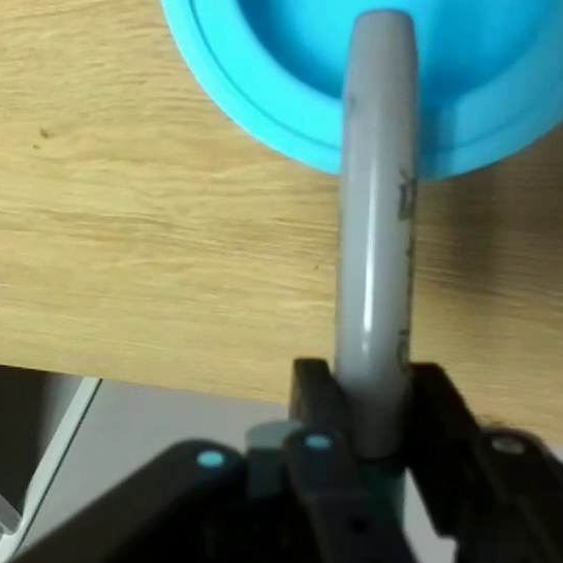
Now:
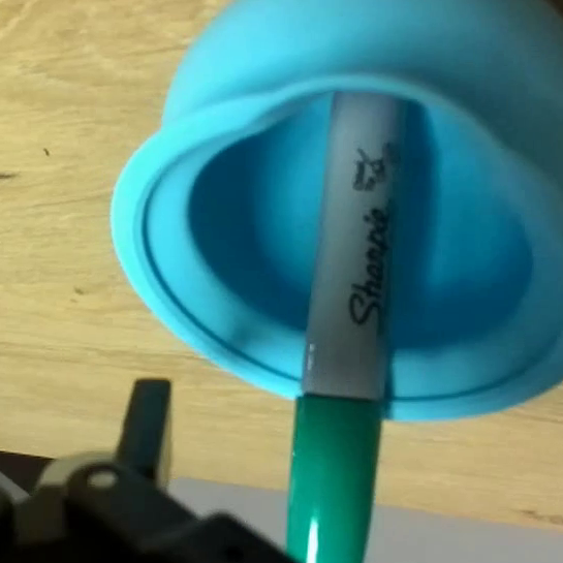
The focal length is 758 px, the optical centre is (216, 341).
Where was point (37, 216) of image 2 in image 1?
[15, 33]
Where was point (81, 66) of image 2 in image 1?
out of view
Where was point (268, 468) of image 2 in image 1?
[207, 364]
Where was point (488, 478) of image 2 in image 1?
hidden
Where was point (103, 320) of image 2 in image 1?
[64, 173]
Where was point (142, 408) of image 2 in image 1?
on the gripper
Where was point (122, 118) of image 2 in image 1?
out of view
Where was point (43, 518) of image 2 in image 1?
on the gripper
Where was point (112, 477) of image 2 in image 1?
on the gripper
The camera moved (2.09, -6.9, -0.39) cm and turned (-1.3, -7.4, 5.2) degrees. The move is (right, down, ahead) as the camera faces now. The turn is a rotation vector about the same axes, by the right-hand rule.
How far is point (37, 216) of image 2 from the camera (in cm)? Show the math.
In image 1: (15, 33)
Lens distortion: small
With the camera's turn undone = (15, 33) rotated by (1.3, 7.4, -5.2) degrees = (88, 36)
Shift in y = 36 − 216 = -180 px
Pixels from centre = 36 − 341 = -305 px
Depth = (focal length × move down − pixels from centre × move ahead) ÷ shift = (758 × (-6.9) − (-305) × (-0.39)) ÷ (-180) = (-5230.2 − 118.95) ÷ (-180) = -5349.15 ÷ (-180) = 29.7 cm
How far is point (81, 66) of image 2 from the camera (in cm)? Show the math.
In image 1: out of view, so can't triangulate
Estimated depth ≈ 22.7 cm
